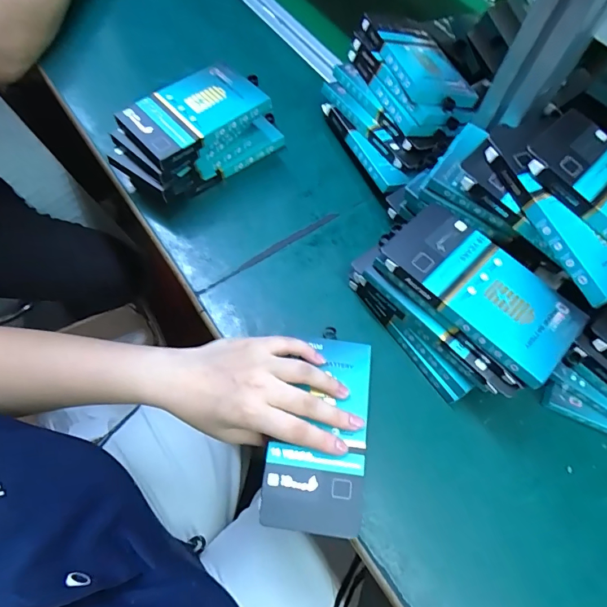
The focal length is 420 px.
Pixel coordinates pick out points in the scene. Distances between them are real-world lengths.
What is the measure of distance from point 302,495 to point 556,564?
0.20m

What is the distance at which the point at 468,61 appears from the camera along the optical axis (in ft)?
1.68

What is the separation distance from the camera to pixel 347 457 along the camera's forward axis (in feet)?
1.08

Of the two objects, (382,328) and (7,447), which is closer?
(7,447)

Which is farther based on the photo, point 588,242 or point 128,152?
point 128,152

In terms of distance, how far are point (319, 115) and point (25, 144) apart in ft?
1.78

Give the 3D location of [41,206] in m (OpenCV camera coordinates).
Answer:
(-0.504, -0.187, 0.811)

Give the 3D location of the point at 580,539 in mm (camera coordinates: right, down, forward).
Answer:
(214, 182, 326)

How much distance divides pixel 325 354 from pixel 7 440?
0.23 meters

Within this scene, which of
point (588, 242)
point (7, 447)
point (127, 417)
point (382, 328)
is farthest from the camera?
point (127, 417)

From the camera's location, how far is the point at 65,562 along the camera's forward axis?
0.22 meters

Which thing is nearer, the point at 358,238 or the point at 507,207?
the point at 507,207

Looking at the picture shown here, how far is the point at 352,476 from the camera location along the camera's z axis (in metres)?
0.32

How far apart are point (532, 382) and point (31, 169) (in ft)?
2.78

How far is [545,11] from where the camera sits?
0.30 meters

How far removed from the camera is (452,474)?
0.34 m

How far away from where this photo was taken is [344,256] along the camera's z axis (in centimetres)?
42.3

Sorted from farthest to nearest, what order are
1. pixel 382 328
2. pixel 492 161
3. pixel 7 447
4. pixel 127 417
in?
pixel 127 417 > pixel 382 328 > pixel 492 161 > pixel 7 447

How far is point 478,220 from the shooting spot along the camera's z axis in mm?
356

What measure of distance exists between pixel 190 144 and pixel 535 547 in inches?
17.55

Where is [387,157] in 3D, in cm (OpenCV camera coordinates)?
(8.9, -15.4, 44.4)

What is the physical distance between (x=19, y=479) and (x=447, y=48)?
61.1cm

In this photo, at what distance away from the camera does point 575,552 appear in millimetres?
322
